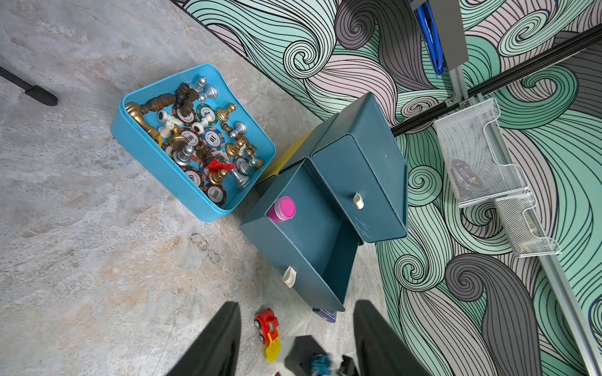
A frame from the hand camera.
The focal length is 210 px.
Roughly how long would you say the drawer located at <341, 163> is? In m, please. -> I'd guess 0.182 m.
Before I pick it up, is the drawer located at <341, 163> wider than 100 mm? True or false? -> false
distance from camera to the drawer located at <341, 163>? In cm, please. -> Close to 31.2 cm.
